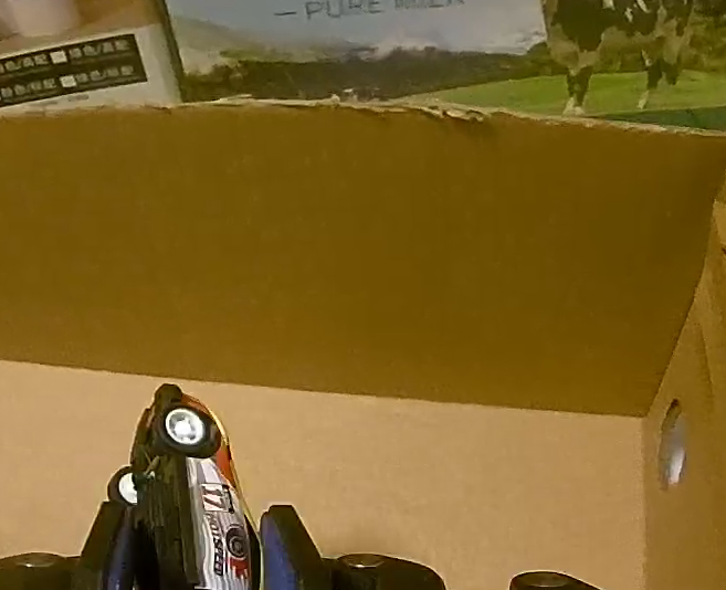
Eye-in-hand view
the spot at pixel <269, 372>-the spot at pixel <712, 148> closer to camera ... spot at pixel <712, 148>
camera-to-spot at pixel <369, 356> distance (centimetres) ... 28
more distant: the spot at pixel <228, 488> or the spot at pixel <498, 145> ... spot at pixel <498, 145>
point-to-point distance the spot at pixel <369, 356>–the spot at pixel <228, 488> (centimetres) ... 15
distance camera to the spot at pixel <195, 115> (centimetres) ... 21
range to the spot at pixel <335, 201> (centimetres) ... 23
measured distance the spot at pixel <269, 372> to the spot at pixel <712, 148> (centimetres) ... 17
